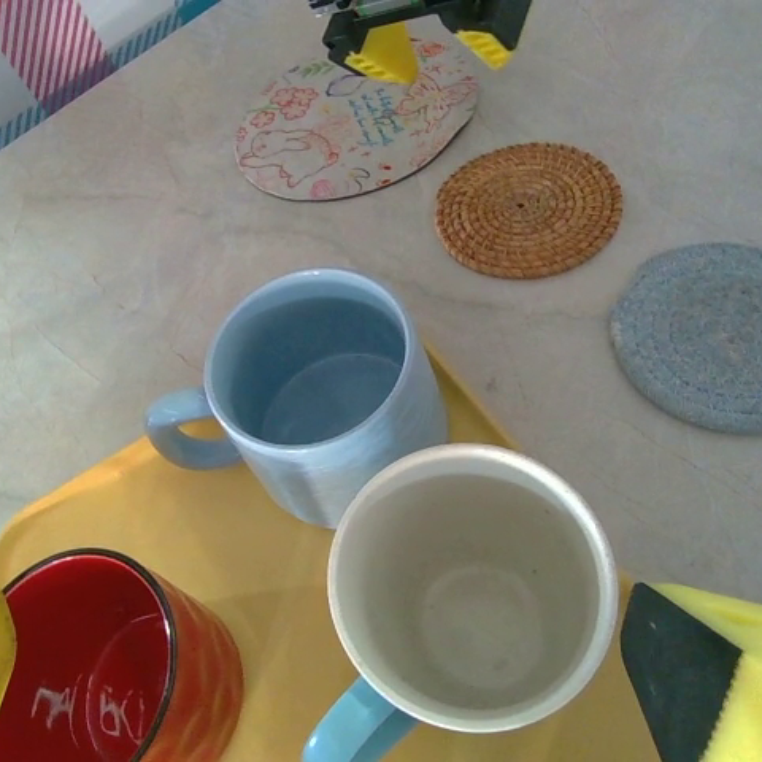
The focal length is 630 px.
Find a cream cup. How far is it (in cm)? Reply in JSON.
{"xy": [472, 588], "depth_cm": 27.0}
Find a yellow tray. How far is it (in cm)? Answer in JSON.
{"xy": [78, 516], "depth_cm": 34.9}
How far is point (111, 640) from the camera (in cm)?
29.5
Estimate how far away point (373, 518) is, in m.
0.21
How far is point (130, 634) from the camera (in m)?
0.30
